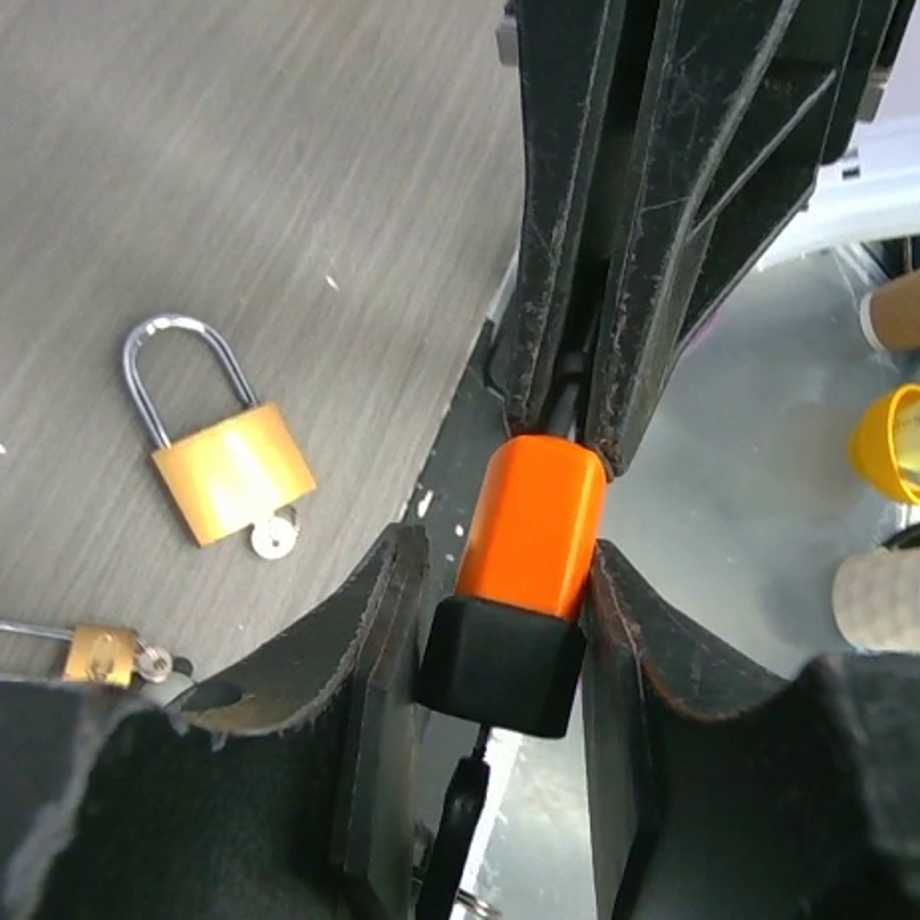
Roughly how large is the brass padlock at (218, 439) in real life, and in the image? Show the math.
Real size ≈ 11.4 cm
Edge pixels: (157, 317), (261, 525)
Apparent size = sqrt((261 - 157)^2 + (525 - 317)^2) = 233 px
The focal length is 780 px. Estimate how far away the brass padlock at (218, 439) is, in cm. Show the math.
Distance from the camera = focal length * real size / apparent size = 780 * 11.4 / 233 = 38.2 cm
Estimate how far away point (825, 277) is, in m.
0.762
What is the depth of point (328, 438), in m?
0.429
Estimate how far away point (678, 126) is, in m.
0.103
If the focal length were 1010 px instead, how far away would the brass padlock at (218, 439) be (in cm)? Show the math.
Distance from the camera = focal length * real size / apparent size = 1010 * 11.4 / 233 = 49.4 cm
